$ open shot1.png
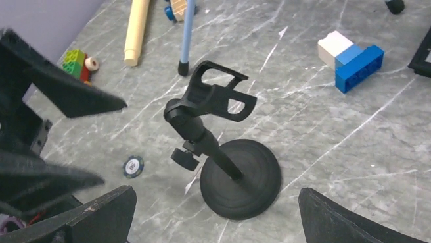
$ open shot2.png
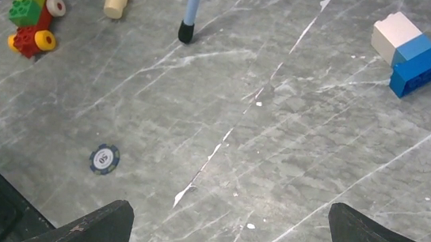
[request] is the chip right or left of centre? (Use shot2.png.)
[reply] left
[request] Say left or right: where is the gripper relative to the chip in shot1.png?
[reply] right
